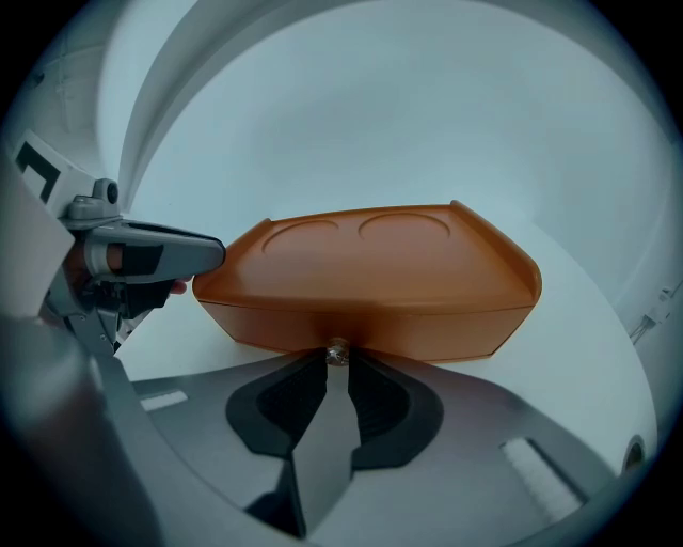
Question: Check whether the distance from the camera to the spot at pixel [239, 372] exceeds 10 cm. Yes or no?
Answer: No.

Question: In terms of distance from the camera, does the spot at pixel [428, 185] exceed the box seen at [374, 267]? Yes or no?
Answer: Yes.

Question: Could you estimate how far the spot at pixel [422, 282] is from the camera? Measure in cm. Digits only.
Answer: 9.8

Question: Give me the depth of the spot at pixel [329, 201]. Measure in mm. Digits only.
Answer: 458

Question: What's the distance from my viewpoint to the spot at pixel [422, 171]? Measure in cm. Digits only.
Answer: 32.8

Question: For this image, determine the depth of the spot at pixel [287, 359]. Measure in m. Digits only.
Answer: 0.085

